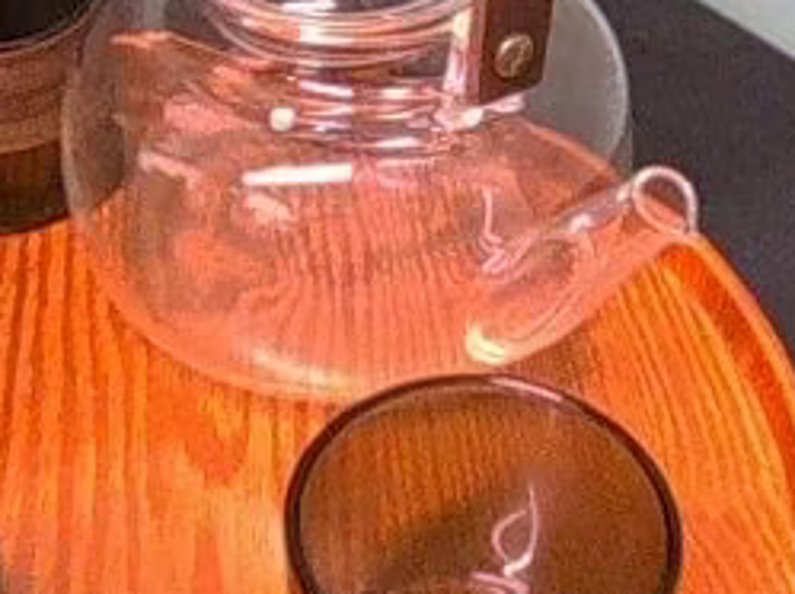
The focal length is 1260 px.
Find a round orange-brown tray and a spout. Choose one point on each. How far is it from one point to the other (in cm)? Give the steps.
Round orange-brown tray: at (129, 477), depth ≈ 28.6 cm
Spout: at (553, 276), depth ≈ 26.5 cm
Difference in the image plane ≈ 10.4 cm
Depth difference = 28.6 - 26.5 = 2.1 cm
Total distance = √(difference in the image plane² + depth difference²) = √(10.4² + 2.1²) = 10.6 cm
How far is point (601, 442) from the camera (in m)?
0.222
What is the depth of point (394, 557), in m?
0.257
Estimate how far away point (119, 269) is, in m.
0.293
